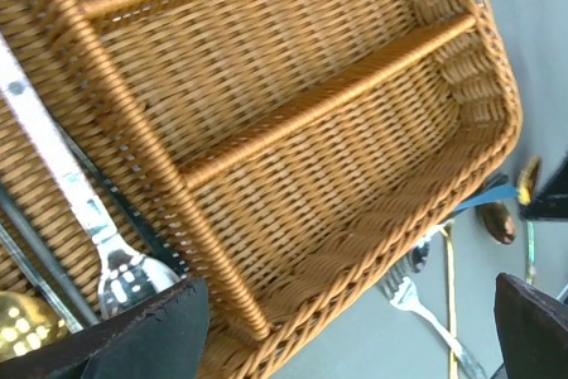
> Which side of centre would the silver spoon seen at (x=133, y=274) appear on in a copy of this photo wrongly mirrored left-to-right once, left or right?
right
> If the gold spoon seen at (x=13, y=324) rolls and bumps the silver spoon seen at (x=133, y=274), does the silver spoon seen at (x=133, y=274) get pushed right or left as the camera sees it?
right
